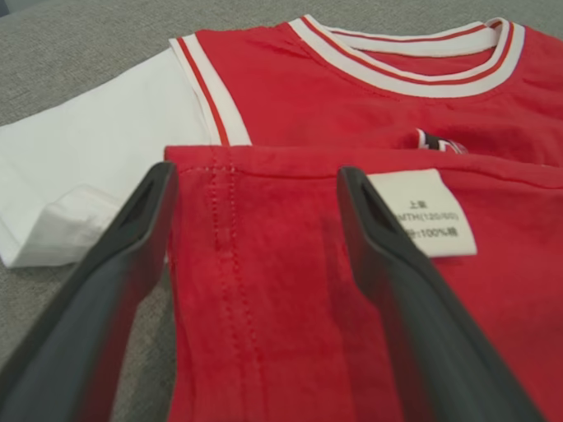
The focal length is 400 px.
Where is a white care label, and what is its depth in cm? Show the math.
Pixel: (418, 197)
Opposite edges: (401, 172), (457, 255)
Apparent span = sqrt((457 - 401)^2 + (255 - 172)^2) = 100 px
Actual span ≈ 2.8 cm
Distance = focal length * actual span / apparent span = 400 * 2.8 / 100 = 11.2 cm
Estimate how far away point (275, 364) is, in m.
0.099
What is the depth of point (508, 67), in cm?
23.7
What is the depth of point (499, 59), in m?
0.241
